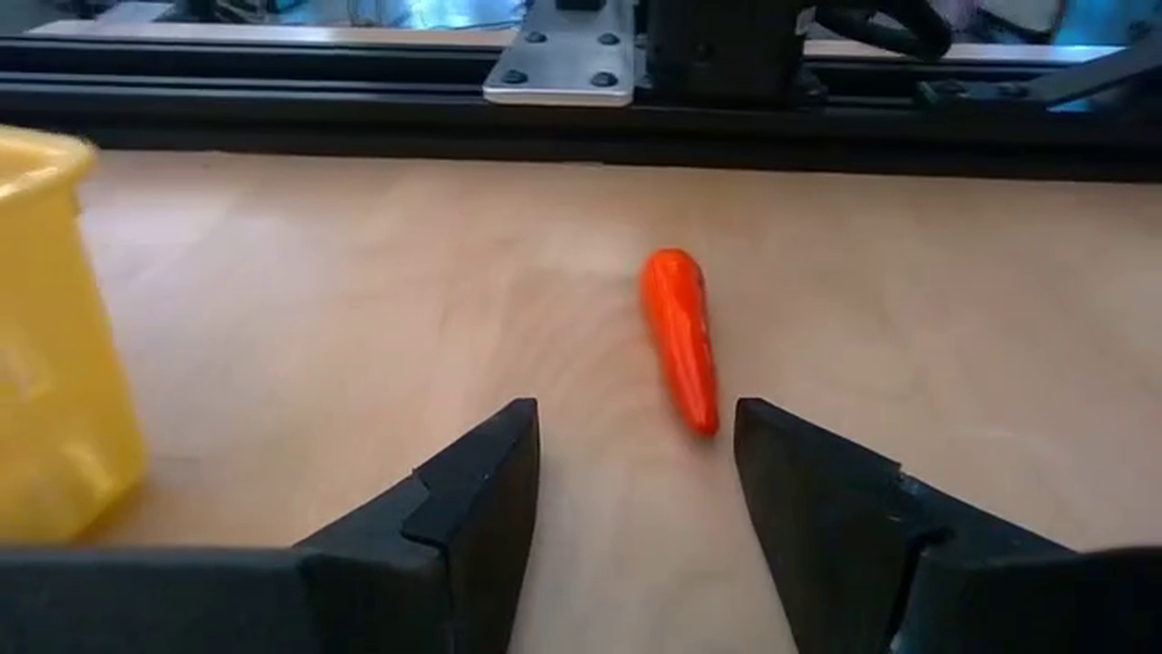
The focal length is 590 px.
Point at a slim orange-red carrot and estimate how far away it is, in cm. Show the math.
Position in the image: (672, 273)
Edges: (656, 346), (709, 340)
Size in pixels = sqrt((709 - 656)^2 + (346 - 340)^2) = 53 px
Physical size: about 1.2 cm
Depth = focal length * physical size / size in pixels = 590 * 1.2 / 53 = 13.4 cm
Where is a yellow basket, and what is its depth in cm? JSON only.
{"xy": [69, 442], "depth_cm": 9.6}
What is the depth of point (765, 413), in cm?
9.8
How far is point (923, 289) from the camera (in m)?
0.16
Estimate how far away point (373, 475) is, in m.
0.12
